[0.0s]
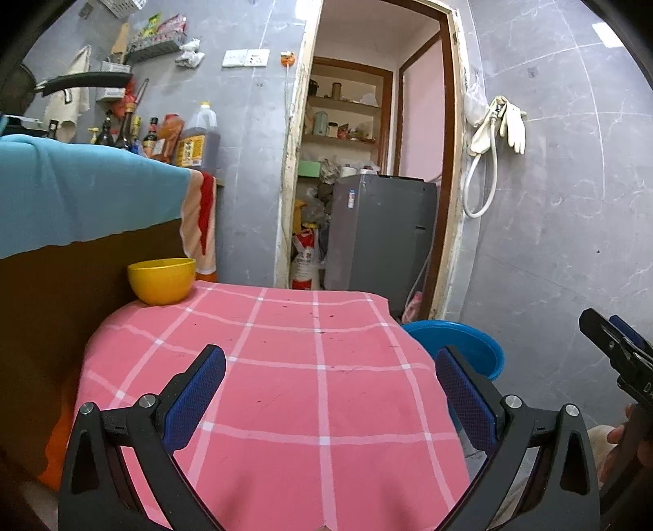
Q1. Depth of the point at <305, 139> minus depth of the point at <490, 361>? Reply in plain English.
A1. The point at <305, 139> is farther from the camera than the point at <490, 361> by 148.1 centimeters.

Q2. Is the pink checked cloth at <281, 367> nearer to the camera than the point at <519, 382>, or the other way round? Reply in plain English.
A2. Weighing the point at <519, 382> against the pink checked cloth at <281, 367> for camera distance, the nearer is the pink checked cloth at <281, 367>.

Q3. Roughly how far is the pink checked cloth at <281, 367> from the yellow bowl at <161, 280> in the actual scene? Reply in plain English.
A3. The real-world distance between the pink checked cloth at <281, 367> and the yellow bowl at <161, 280> is approximately 24.1 centimeters.

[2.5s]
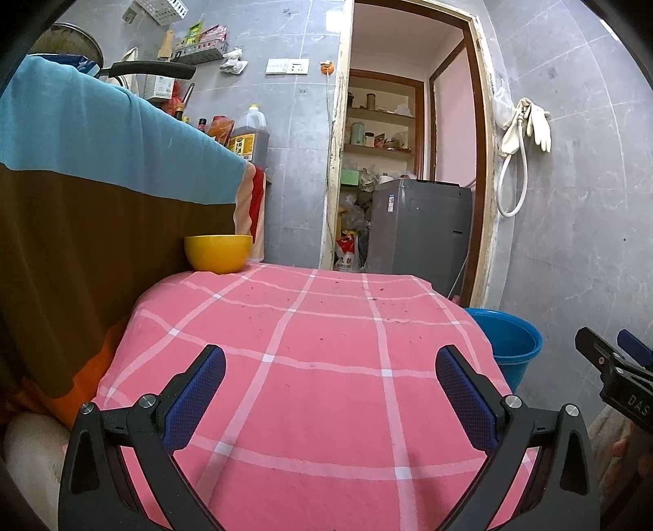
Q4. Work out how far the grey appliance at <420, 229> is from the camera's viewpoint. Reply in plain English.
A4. The grey appliance at <420, 229> lies at roughly 128.3 centimeters from the camera.

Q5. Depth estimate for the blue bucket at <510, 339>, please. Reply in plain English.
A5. Measured from the camera, the blue bucket at <510, 339> is 49.5 centimeters away.

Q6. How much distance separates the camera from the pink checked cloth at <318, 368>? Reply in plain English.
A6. The camera sees the pink checked cloth at <318, 368> at a depth of 20.5 centimeters.

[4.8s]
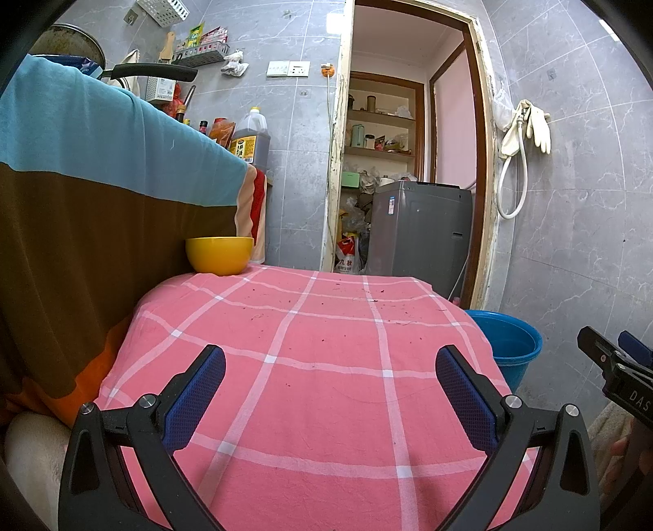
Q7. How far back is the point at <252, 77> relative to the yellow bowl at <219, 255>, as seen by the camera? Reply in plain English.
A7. The additional distance from the camera to the point at <252, 77>, beyond the yellow bowl at <219, 255>, is 35.2 centimeters.

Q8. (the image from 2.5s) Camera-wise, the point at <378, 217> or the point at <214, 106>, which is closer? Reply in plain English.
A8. When the point at <378, 217> and the point at <214, 106> are compared by distance to the camera, the closer is the point at <214, 106>.

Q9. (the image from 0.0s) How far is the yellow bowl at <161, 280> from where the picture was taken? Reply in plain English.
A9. The yellow bowl at <161, 280> is at a depth of 33.4 centimeters.

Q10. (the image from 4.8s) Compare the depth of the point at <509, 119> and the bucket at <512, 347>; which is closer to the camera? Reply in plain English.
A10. Comparing the point at <509, 119> with the bucket at <512, 347>, the nearer to the camera is the bucket at <512, 347>.

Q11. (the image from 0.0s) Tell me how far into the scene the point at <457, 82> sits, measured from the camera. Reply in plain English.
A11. The point at <457, 82> lies at roughly 79.2 centimeters from the camera.

